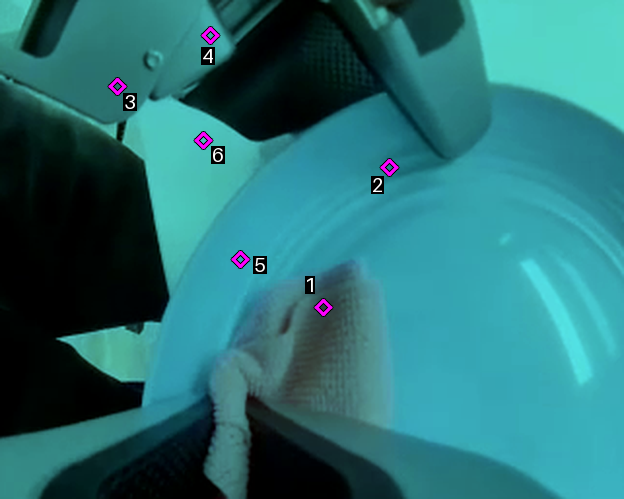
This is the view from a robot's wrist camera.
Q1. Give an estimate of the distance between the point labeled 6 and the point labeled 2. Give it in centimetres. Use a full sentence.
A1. The actual distance between the point labeled 6 and the point labeled 2 is close to 10.7 cm.

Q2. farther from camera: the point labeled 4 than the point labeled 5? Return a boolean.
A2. false

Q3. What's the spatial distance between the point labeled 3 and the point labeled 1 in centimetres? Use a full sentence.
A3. The distance separating the point labeled 3 and the point labeled 1 is roughly 10.4 cm.

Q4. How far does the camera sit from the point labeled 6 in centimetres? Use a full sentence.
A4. The z-distance from the camera to the point labeled 6 is 15.8 cm.

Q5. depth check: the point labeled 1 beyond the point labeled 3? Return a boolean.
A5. true

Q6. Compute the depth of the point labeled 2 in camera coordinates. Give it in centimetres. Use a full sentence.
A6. The z-distance from the camera to the point labeled 2 is 12.0 cm.

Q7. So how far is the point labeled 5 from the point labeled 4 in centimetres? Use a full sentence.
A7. The actual distance between the point labeled 5 and the point labeled 4 is close to 7.8 cm.

